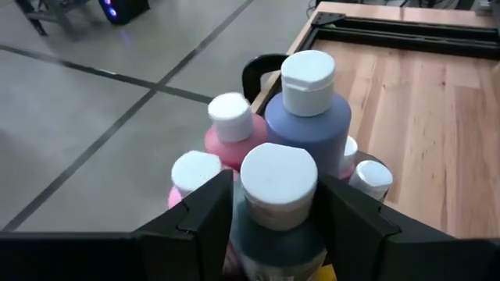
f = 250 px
Query: Could you tell me the side and height adjustment to line the gripper up with the pink bottle at (230, 128)?
Result: 23 mm left / 10 mm up
Query: Could you tell me the side and height adjustment to line the gripper up with the tall blue bottle at (307, 117)?
Result: 20 mm right / 21 mm up
Query: Could you tell me the side and height adjustment to line the gripper up with the white cap?
Result: 0 mm right / 12 mm up
Query: Teleop check — nudging the hand 90 mm forward, would it still be short of the tall blue bottle at (307, 117)? Reply YES or NO.
Result: NO
